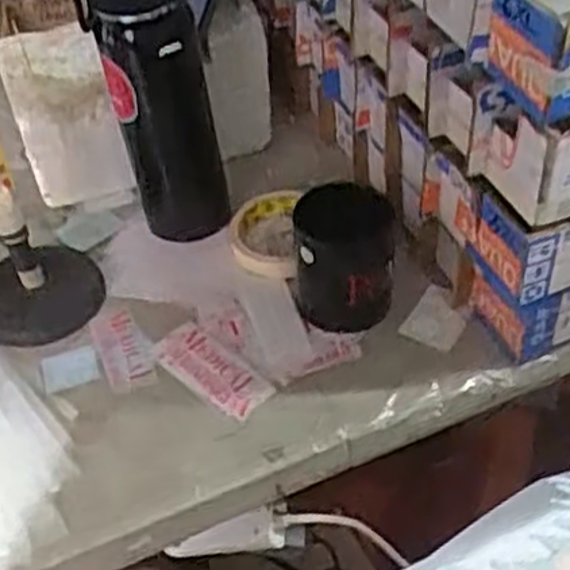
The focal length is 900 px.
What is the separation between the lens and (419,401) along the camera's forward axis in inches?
27.56

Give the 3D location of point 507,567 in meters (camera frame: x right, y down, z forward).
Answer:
(0.114, 0.146, 0.456)

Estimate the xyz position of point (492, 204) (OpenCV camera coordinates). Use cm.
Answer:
(14.6, -5.7, 62.5)

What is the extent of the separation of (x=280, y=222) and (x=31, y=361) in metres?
0.253

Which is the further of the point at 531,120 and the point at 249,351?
the point at 249,351

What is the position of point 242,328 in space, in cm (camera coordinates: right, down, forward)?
(-3.5, 3.7, 76.8)

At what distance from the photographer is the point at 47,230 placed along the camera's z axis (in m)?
0.880

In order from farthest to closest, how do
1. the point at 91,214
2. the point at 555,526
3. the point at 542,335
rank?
the point at 91,214, the point at 542,335, the point at 555,526

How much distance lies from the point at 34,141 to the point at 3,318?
0.565 ft

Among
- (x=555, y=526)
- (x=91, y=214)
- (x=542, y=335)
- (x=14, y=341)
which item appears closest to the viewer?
(x=555, y=526)

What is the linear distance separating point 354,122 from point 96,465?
36.7 cm

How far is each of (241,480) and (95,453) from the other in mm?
115

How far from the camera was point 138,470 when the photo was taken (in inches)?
26.71

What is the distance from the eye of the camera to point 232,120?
91.7 centimetres

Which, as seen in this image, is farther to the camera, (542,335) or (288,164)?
(288,164)

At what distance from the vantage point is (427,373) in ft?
2.341

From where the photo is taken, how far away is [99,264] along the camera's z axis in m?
0.850

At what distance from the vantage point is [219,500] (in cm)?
67.1

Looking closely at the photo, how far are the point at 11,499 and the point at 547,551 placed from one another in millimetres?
388

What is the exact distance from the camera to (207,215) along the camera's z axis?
0.913m

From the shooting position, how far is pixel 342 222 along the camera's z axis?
2.253ft

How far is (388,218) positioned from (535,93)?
0.565 ft

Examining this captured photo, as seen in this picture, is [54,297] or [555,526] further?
[54,297]
